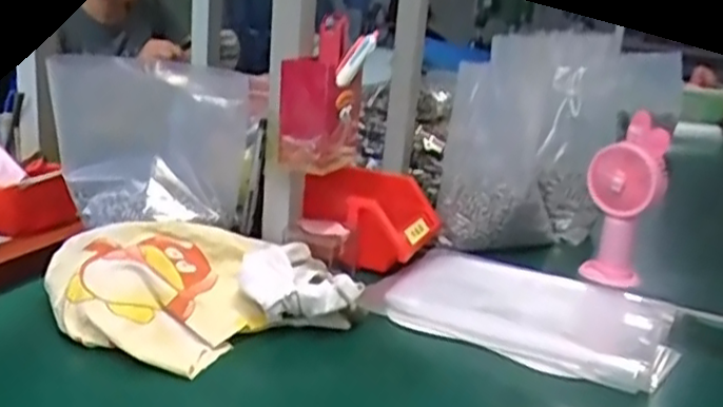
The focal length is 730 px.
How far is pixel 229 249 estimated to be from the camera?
0.680m

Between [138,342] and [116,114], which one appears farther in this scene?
[116,114]

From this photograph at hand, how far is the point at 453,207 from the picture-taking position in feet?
2.762

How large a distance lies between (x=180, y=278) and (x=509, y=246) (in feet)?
1.289

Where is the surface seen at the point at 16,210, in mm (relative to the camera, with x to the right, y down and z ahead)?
(-346, 7, 732)

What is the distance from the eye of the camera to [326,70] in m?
0.654

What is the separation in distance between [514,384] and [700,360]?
176 millimetres

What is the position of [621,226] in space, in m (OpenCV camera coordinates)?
(0.281, 0.024, 0.789)

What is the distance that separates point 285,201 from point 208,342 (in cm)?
17.9

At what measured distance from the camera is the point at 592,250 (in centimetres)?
95.2

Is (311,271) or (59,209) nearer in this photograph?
(311,271)

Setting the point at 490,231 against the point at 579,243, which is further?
the point at 579,243

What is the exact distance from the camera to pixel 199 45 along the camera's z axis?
1.131 meters

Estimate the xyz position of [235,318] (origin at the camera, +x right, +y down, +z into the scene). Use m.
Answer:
(-0.104, 0.095, 0.604)

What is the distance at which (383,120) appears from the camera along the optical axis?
104.9cm

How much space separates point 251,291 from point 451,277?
0.196m

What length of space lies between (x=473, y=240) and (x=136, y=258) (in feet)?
1.282

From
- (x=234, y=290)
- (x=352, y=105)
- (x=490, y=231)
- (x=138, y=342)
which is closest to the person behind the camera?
(x=138, y=342)

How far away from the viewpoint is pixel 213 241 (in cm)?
68.1

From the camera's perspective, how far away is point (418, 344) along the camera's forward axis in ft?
2.051

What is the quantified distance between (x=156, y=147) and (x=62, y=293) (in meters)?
0.173

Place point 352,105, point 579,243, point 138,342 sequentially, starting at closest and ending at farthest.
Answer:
point 138,342 → point 352,105 → point 579,243

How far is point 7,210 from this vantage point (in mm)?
728
